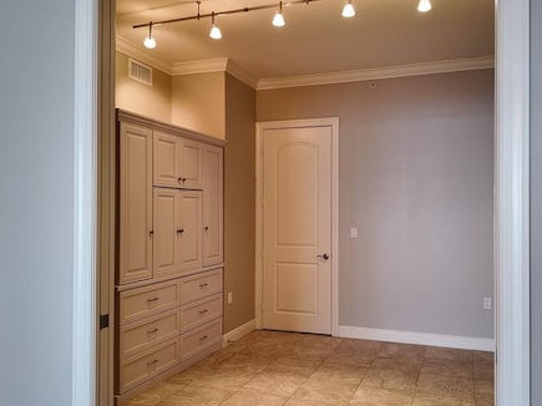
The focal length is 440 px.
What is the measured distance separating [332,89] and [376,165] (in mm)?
989

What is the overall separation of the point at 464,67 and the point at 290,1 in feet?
6.95

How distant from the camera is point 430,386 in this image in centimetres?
338

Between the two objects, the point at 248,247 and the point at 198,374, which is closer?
the point at 198,374

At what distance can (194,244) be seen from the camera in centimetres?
404

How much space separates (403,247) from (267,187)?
1698 mm

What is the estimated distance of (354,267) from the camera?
4736 millimetres

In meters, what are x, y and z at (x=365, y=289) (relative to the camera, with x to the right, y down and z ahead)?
(1.03, 0.94, 4.67)

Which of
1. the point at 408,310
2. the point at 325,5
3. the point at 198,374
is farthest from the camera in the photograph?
the point at 408,310

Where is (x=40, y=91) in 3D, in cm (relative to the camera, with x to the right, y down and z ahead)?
(-91, -44, 185)

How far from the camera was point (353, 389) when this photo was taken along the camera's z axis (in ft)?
11.1

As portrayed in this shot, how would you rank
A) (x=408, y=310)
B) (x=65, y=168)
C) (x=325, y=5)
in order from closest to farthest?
(x=65, y=168), (x=325, y=5), (x=408, y=310)

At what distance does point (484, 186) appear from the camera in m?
4.21

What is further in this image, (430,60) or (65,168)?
(430,60)

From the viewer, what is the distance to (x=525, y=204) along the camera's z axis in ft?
4.10

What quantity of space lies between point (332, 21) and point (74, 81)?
2258 mm

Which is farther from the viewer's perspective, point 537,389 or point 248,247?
point 248,247

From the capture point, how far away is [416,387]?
336cm

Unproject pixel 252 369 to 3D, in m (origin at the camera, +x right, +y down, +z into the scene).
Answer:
(-0.16, 1.45, 3.86)

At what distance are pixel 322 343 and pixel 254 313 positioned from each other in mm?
946

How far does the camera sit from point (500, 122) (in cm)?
129

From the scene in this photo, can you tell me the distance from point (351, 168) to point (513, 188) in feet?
11.5

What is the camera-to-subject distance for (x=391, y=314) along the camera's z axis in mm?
4558
